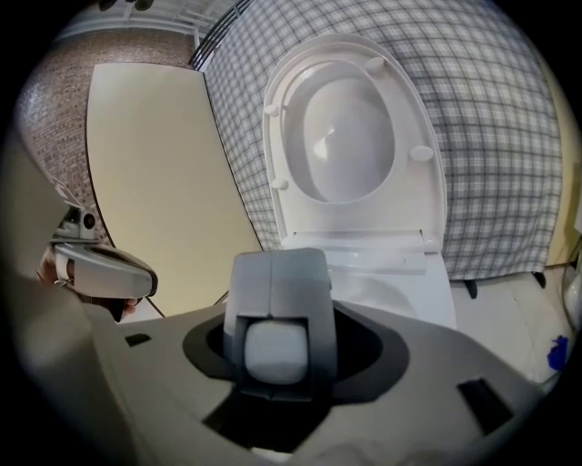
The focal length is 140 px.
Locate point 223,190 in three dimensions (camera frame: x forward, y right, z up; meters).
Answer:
(0.931, -0.507, 0.307)

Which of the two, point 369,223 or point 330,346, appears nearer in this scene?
point 330,346

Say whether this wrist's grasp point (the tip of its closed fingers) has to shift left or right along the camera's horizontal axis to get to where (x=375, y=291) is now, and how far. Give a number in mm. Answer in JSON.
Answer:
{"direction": "right", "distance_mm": 158}

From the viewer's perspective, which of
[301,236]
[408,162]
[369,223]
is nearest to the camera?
[408,162]

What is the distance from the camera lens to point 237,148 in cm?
79.5

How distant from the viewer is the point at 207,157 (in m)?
0.81

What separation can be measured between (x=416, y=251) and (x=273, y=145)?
0.39 meters

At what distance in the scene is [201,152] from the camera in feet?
2.54

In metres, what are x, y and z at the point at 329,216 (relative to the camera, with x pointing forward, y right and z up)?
(0.295, 0.083, 0.035)

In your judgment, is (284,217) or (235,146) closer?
(284,217)

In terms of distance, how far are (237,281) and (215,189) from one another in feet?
3.36

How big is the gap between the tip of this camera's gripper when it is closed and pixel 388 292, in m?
0.19

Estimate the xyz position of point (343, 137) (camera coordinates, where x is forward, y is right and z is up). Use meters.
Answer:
(0.261, 0.114, 0.211)

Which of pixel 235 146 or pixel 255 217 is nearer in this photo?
pixel 235 146

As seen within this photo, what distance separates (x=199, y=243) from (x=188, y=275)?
0.22m

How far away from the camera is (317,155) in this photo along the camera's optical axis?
0.31 meters

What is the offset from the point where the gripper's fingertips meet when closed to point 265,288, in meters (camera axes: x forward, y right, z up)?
(-0.046, -0.005, 0.027)

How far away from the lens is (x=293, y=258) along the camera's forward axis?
0.217ft

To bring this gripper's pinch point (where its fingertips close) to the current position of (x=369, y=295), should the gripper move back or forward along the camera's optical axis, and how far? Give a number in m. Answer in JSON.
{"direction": "forward", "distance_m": 0.122}

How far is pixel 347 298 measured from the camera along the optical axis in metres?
0.27

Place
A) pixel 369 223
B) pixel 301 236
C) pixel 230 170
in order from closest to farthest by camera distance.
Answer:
pixel 369 223, pixel 301 236, pixel 230 170

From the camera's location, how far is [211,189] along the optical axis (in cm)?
86.4

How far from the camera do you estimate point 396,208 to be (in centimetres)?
21.7

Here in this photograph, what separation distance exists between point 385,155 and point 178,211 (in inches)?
39.93

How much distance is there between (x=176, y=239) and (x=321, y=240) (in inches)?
34.25

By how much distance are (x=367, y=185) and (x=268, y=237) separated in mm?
858

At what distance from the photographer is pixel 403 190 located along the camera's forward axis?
0.20 m
